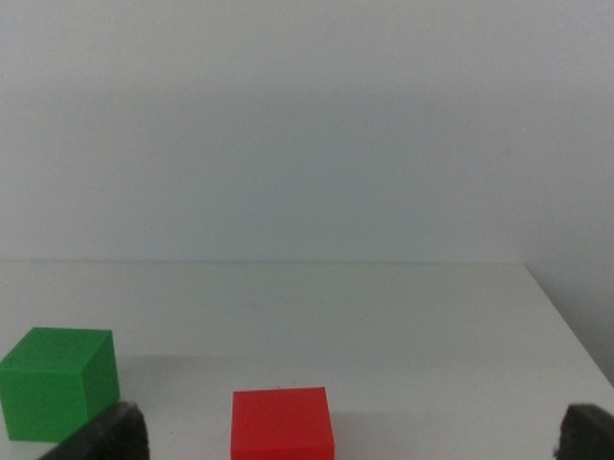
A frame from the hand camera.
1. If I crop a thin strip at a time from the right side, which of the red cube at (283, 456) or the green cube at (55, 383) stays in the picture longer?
The green cube.
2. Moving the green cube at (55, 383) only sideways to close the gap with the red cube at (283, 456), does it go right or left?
Right.
